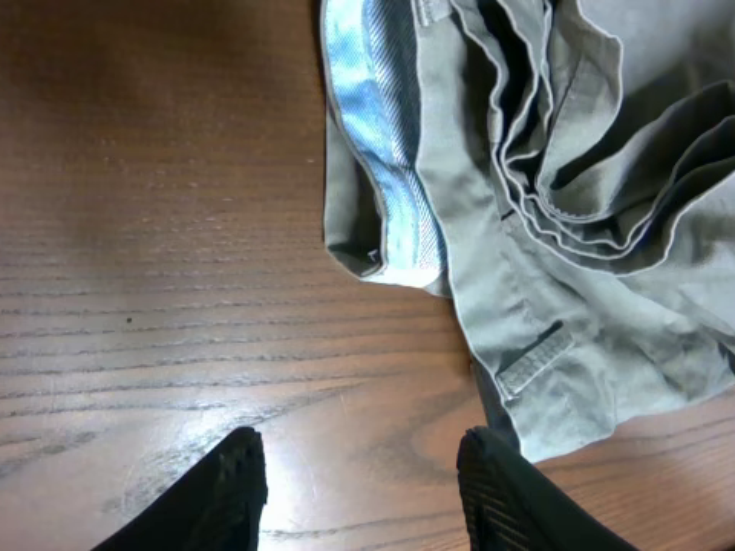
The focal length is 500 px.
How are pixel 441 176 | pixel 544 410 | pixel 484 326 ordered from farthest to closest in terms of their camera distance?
pixel 544 410
pixel 484 326
pixel 441 176

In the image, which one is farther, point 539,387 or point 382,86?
point 539,387

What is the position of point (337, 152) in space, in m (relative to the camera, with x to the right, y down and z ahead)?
(-0.012, -0.050, 0.203)

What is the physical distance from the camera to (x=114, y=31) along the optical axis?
165mm

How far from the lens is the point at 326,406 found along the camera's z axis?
0.732 feet

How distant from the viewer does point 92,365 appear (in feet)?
0.592

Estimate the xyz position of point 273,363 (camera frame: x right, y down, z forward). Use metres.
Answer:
(-0.040, 0.037, 0.209)

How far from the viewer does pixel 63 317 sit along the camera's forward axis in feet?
0.571

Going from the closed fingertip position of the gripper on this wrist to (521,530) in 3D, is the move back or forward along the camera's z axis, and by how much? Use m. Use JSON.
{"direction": "back", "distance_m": 0.033}

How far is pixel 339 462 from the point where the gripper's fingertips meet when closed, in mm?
146

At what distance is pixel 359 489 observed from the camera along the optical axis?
9.36 inches

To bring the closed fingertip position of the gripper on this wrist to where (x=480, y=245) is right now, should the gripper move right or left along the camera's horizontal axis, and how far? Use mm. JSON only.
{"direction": "right", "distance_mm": 52}

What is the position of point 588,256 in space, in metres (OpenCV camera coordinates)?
(0.101, -0.009, 0.228)

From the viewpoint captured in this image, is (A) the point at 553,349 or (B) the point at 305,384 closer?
(B) the point at 305,384

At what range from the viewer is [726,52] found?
271 mm

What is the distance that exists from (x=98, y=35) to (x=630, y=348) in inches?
11.29

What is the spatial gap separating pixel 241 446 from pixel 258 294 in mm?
123

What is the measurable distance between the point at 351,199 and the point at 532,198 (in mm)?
83

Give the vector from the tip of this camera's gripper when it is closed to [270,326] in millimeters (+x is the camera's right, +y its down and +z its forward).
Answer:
(-39, -13, 111)

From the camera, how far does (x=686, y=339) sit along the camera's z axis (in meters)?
0.287

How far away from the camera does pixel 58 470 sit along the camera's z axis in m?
0.182

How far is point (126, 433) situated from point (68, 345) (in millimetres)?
41

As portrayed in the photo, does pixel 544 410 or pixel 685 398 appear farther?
pixel 685 398

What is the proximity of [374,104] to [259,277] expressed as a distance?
0.271 ft

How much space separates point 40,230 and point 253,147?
79mm

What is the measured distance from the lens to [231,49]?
181 millimetres

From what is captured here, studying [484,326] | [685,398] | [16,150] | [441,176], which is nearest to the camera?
[16,150]
